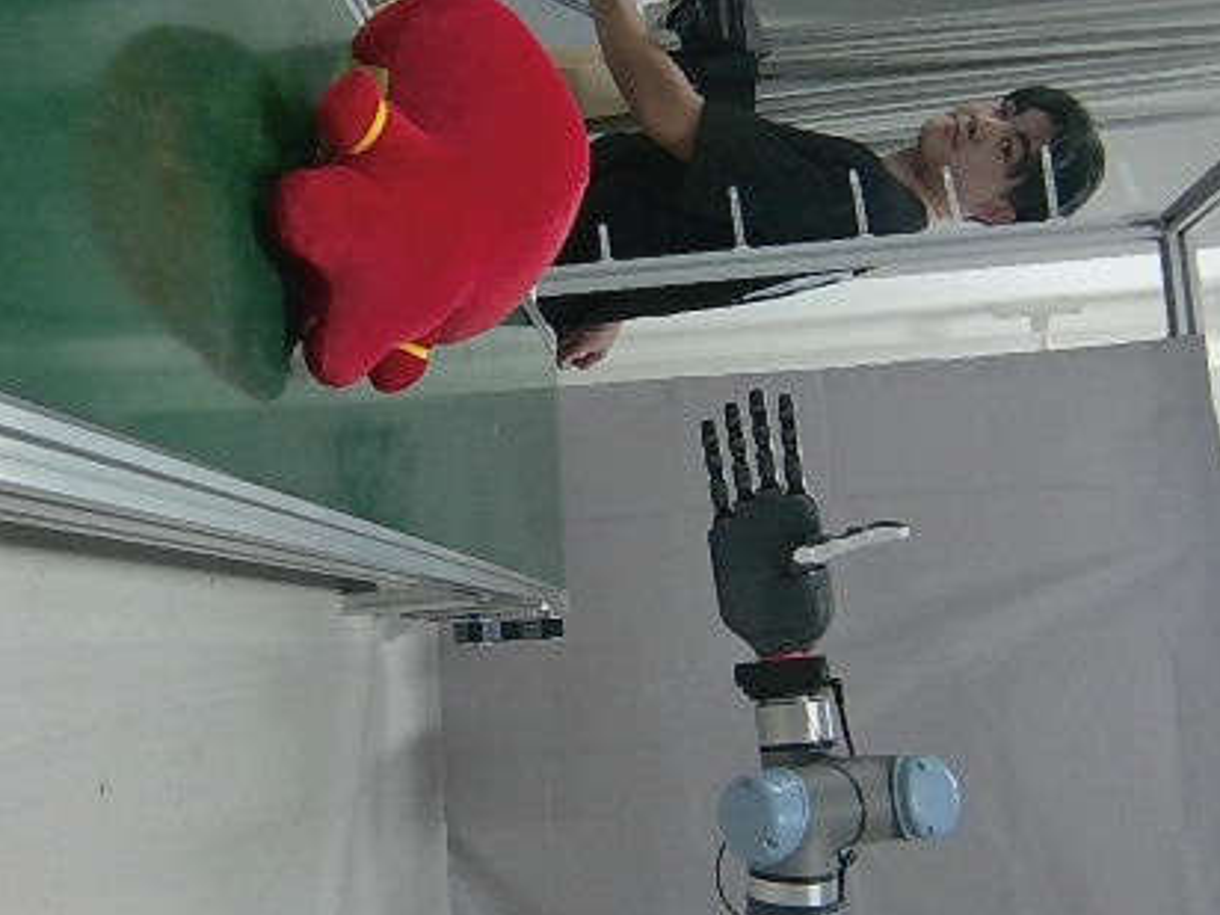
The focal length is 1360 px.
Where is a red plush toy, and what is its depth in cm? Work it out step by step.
Location: (433, 217)
Opposite edges: (335, 384), (518, 18)
Size in the image = √((518 − 335)² + (384 − 18)²) = 409 px
Real size ≈ 16.5 cm
Depth = focal length × real size / size in the image = 1360 × 16.5 / 409 = 54.9 cm
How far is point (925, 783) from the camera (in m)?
1.21
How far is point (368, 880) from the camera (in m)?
1.35
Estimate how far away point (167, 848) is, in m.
0.88
